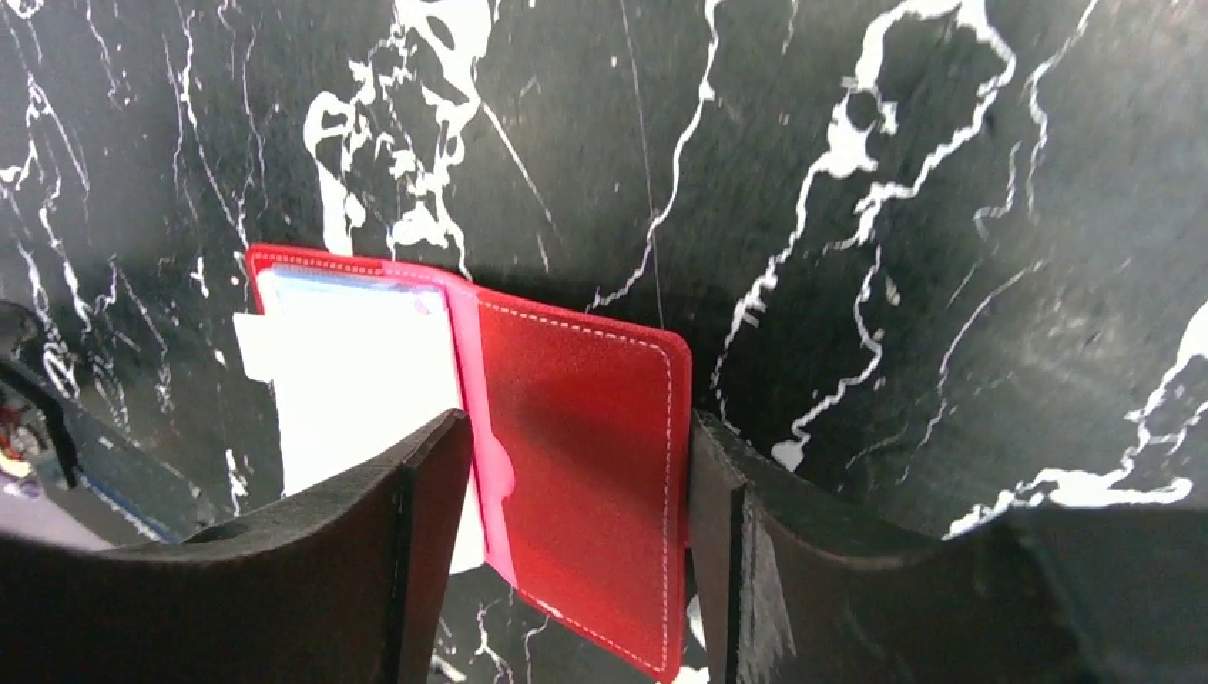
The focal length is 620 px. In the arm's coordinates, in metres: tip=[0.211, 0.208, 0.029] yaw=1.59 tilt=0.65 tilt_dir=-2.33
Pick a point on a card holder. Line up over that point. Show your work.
Card holder: pixel (576, 378)
Going straight down, the gripper lands at: (574, 419)
Offset right in the image ≈ 0.001 m
Offset up in the image ≈ 0.011 m
Image right, in the arm's axes = (cos(yaw), sin(yaw)) = (cos(1.59), sin(1.59)) = (-0.019, 1.000)
Image up, in the arm's axes = (-sin(yaw), cos(yaw)) = (-1.000, -0.019)
Move = offset right × image right + offset up × image up = 0.001 × (-0.019, 1.000) + 0.011 × (-1.000, -0.019) = (-0.011, 0.001) m
Goal = tip + move = (0.211, 0.208) + (-0.011, 0.001) = (0.200, 0.209) m
Distance to move = √((-0.011)² + 0.001²) = 0.011 m
Lined up before moving (within 0.02 m)? 0.011 < 0.02, so yes
